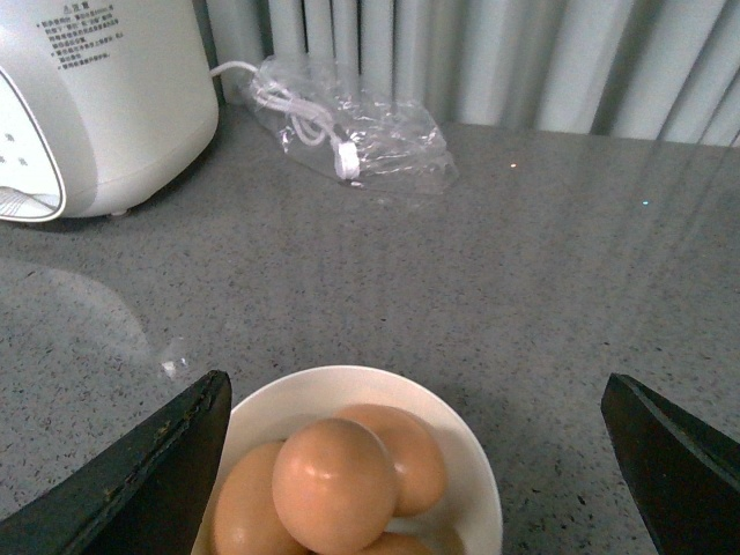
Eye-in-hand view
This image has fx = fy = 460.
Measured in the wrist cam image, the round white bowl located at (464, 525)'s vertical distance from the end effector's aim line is 10 cm down.
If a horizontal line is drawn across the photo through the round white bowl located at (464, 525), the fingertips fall above it.
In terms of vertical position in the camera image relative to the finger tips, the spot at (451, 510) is further down.
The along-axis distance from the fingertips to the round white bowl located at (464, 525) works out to 3 cm.
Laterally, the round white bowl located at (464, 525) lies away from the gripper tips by 3 cm to the right.
